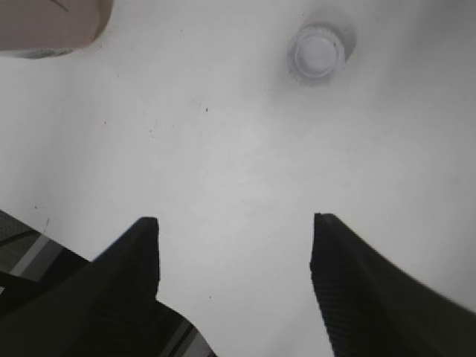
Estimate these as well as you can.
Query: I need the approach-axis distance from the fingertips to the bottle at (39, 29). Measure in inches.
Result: Roughly 3.6 in.
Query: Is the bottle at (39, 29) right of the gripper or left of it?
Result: Left.
